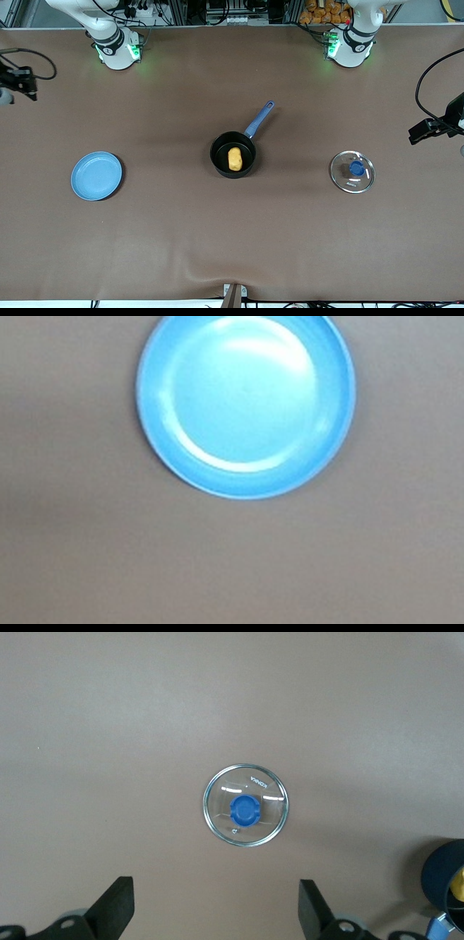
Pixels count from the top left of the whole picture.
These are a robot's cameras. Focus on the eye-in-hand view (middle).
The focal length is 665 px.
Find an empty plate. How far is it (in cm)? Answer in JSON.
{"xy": [247, 390], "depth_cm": 61.8}
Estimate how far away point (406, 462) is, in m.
0.66
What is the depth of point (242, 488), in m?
0.63
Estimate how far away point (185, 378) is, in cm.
60.9
